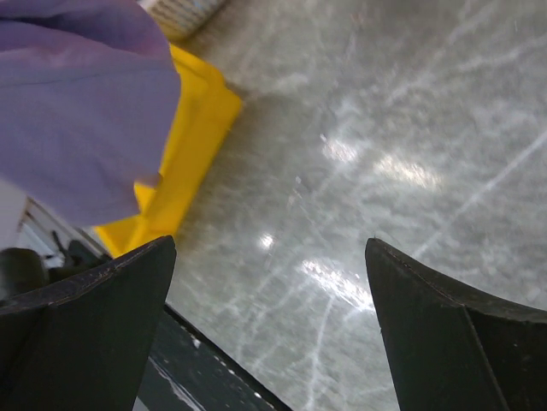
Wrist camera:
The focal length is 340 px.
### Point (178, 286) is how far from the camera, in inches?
16.6 inches

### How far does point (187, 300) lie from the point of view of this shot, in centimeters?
40.9 centimeters

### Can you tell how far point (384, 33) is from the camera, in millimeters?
313 millimeters

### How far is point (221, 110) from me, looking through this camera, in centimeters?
37.1 centimeters

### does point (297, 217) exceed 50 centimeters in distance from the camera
Nope

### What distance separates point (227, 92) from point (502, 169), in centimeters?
26.9 centimeters

